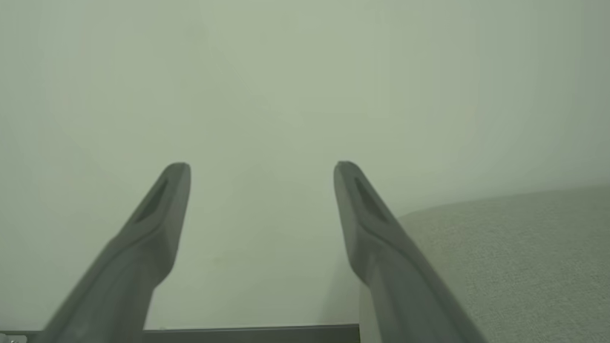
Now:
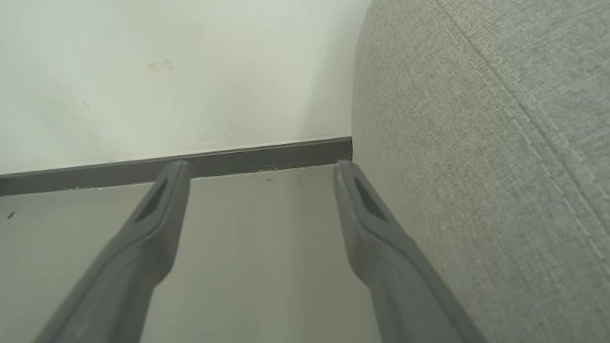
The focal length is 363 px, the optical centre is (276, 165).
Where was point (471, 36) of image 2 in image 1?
hidden
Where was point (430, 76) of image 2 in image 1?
hidden
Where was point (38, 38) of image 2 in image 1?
hidden
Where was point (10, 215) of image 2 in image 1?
out of view
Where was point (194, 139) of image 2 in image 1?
[235, 316]
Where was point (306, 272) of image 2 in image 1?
out of view
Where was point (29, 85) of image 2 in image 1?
hidden
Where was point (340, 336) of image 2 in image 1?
out of view
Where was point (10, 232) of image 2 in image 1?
out of view
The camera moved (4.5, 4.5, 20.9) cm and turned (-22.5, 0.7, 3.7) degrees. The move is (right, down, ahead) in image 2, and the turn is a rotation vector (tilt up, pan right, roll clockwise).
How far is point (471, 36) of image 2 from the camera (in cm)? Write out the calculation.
Same point in image 1: hidden, so can't triangulate
Estimated depth ≈ 16.0 cm
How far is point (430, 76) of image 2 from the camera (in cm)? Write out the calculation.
Same point in image 1: hidden, so can't triangulate
Estimated depth ≈ 17.4 cm
